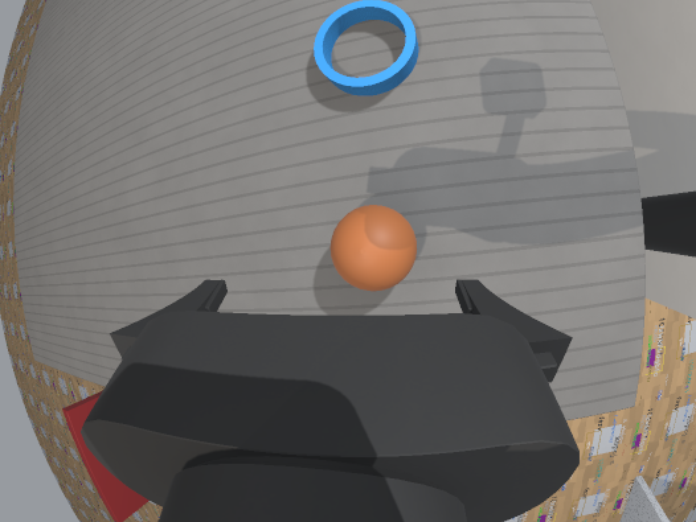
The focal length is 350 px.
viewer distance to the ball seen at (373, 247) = 23.4cm
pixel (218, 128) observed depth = 33.7cm
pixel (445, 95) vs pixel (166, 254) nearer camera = Pixel (445, 95)
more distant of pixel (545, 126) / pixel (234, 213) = Pixel (234, 213)
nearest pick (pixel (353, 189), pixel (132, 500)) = Pixel (353, 189)
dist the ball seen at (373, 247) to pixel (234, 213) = 17.4cm
